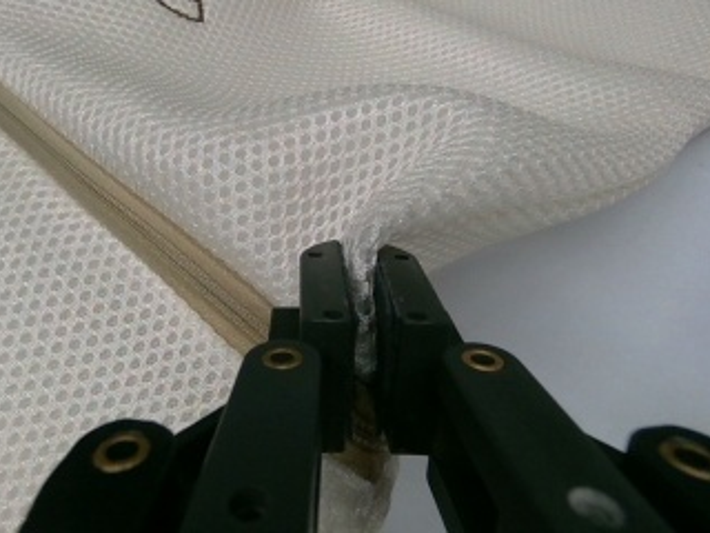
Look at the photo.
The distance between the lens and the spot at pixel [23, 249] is 12.0cm.
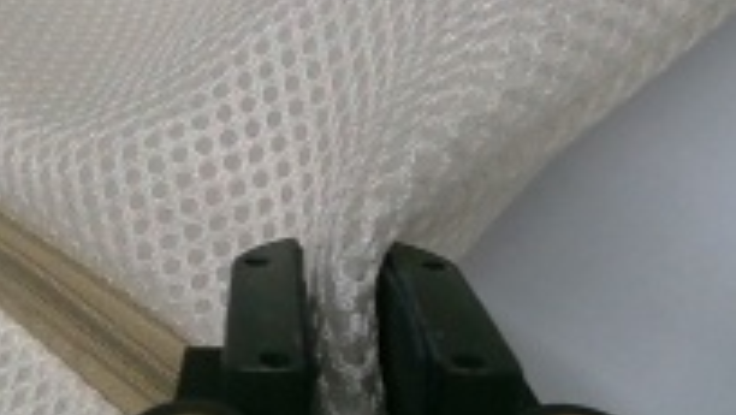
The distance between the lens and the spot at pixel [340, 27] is 12.8cm.
